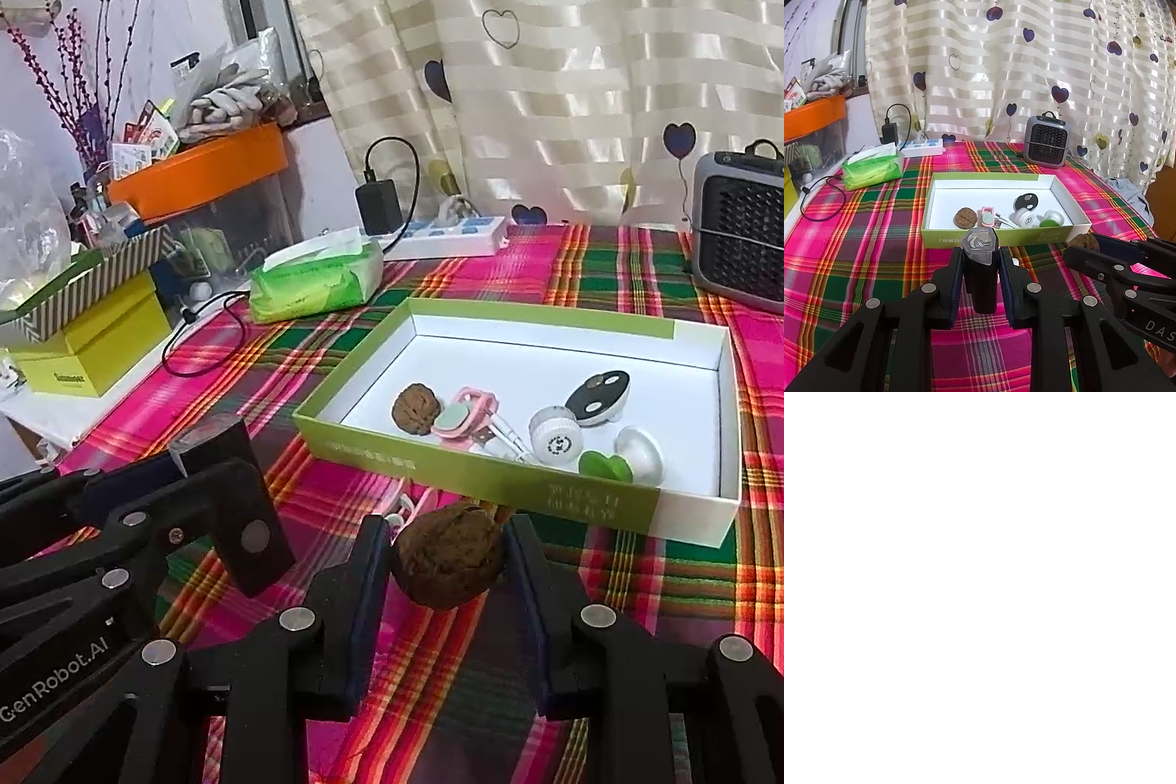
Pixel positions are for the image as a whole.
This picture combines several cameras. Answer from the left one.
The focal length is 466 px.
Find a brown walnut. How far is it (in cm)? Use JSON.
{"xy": [449, 560], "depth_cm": 10.6}
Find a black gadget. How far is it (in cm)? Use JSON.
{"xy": [221, 449], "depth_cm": 14.9}
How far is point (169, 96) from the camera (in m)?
0.556
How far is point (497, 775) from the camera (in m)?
0.132
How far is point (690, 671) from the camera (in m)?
0.062
